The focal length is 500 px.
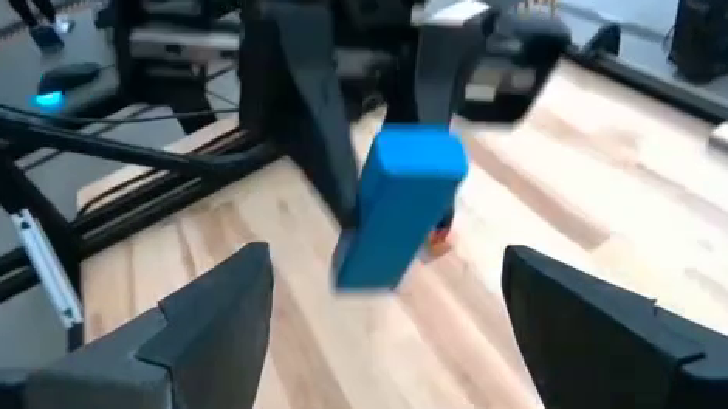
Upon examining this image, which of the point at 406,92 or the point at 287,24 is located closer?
the point at 287,24

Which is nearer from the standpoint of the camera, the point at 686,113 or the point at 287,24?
the point at 287,24

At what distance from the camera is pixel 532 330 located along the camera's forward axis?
96 millimetres

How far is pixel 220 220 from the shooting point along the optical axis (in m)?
0.67

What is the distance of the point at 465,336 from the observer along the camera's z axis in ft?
1.53

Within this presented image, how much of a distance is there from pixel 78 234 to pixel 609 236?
658 mm

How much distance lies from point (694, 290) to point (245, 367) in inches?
18.63

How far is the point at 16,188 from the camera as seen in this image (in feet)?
1.88

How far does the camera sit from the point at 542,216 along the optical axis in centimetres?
54.4

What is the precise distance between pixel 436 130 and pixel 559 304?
71 millimetres

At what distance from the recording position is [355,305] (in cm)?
52.1

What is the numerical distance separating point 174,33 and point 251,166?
1.798 ft

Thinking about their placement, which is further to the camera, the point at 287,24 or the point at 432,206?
the point at 287,24

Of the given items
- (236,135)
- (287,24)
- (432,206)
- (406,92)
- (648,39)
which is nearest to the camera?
(432,206)

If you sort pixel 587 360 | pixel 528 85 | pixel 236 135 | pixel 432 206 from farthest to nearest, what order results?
1. pixel 236 135
2. pixel 528 85
3. pixel 432 206
4. pixel 587 360

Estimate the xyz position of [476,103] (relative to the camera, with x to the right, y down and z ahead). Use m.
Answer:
(0.054, -0.049, 0.240)

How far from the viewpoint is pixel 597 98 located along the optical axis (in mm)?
655

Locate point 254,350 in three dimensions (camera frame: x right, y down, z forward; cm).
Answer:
(-2.0, 2.7, 9.3)

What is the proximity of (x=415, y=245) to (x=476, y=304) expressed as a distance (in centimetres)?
35.2

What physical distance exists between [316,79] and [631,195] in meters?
0.47

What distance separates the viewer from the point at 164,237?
67.1 centimetres

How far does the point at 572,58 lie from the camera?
0.72 metres

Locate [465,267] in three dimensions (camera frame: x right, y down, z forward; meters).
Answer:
(0.103, 0.063, 0.521)
